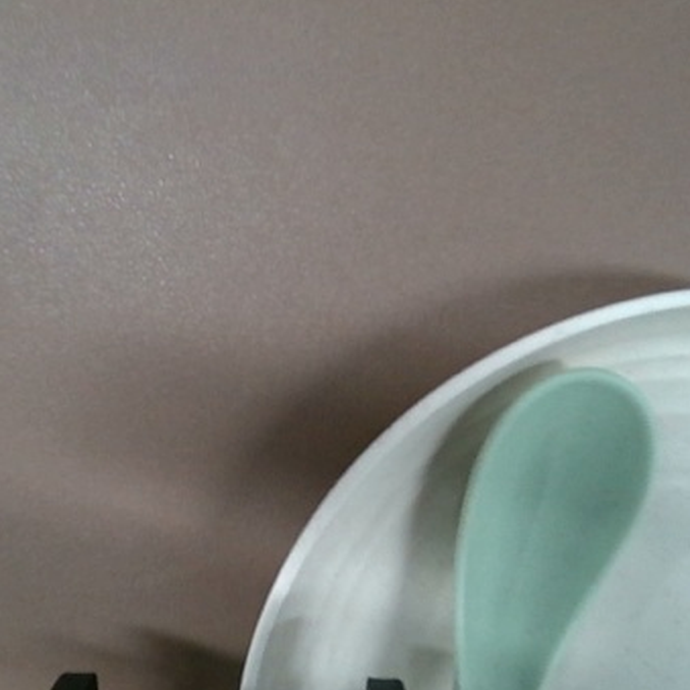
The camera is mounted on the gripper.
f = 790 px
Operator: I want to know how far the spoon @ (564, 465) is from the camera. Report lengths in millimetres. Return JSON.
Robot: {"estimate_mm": 169}
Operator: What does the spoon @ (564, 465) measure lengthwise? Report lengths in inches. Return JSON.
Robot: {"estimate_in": 3.0}
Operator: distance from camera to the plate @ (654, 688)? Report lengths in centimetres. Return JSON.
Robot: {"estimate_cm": 18.7}
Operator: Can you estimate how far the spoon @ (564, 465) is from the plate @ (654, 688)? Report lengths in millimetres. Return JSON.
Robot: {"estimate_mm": 63}
